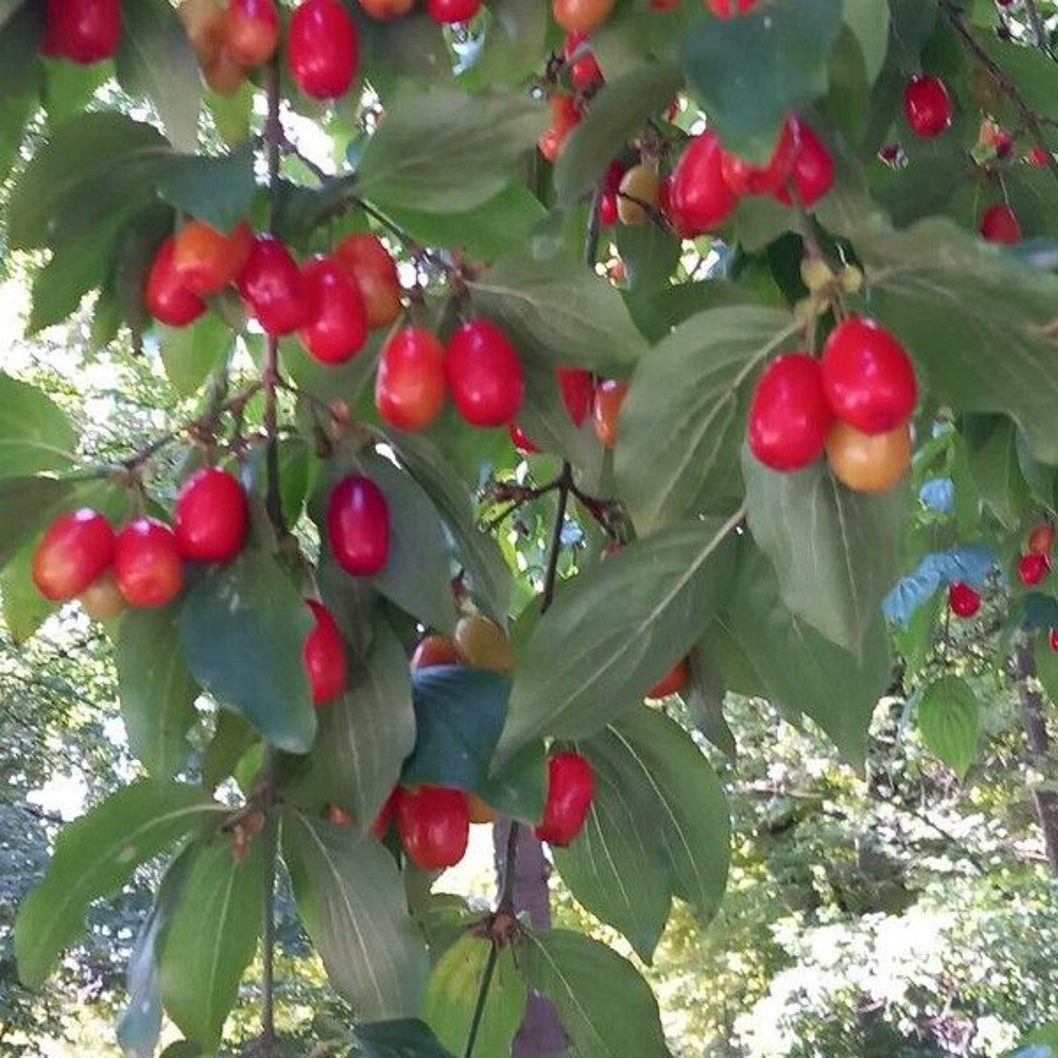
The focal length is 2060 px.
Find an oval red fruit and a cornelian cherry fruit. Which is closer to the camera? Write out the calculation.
Oval red fruit: at (790, 415), depth ~ 26.9 cm
Cornelian cherry fruit: at (411, 379), depth ~ 31.7 cm
Depths: 26.9 < 31.7
Closer: oval red fruit
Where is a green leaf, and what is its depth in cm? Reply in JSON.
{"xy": [618, 632], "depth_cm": 30.6}
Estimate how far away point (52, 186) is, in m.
0.314
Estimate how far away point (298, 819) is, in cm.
32.9
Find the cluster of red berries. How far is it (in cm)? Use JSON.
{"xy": [279, 286], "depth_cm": 30.9}
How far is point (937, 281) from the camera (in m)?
0.267
